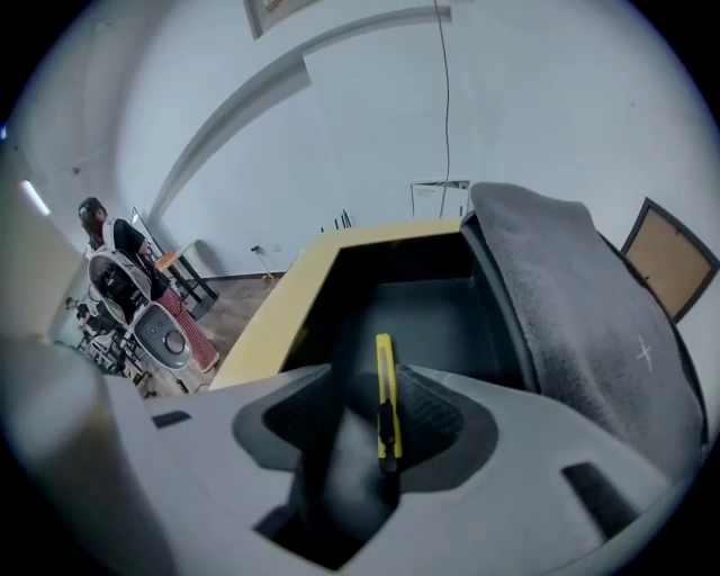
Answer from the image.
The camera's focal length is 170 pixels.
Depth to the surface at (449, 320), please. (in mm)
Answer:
140 millimeters or so.
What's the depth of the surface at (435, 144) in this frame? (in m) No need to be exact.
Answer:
Its depth is about 0.58 meters.
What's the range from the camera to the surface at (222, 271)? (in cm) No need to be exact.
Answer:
200 centimeters from the camera.
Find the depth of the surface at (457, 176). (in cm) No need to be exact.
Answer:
It's roughly 64 centimeters from the lens.
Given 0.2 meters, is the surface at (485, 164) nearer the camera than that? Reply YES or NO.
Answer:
NO
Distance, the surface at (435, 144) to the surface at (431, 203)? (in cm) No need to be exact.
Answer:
Looks like 27 centimeters.
